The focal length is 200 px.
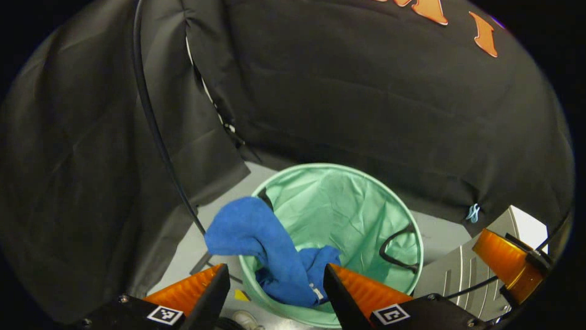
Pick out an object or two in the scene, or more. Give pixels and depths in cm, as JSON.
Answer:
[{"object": "blue garment", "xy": [273, 251], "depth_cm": 26.6}, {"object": "round green laundry hamper", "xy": [366, 202], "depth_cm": 45.1}]

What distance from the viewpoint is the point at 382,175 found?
0.864m

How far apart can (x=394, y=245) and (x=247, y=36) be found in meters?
0.869

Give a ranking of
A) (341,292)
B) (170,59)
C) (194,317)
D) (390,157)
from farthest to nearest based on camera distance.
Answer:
(390,157) → (170,59) → (341,292) → (194,317)

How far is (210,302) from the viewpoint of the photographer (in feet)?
0.267

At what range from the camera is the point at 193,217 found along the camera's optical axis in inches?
19.44

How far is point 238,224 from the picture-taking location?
26.2cm

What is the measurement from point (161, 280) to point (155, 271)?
0.164 feet

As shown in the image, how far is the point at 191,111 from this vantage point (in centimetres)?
70.4

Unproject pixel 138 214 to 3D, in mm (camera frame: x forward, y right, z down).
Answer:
(533, -562, 192)

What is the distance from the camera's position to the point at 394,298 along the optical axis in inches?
2.99

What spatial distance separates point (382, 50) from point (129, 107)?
2.811ft

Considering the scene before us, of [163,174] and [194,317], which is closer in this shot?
[194,317]

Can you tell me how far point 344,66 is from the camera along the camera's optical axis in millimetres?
592

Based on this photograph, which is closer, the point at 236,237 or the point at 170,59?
the point at 236,237

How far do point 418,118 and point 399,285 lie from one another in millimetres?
642

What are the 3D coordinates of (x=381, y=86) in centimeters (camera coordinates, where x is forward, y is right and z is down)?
(59.9, 31.6, -31.9)

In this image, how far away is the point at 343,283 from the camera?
0.341 ft
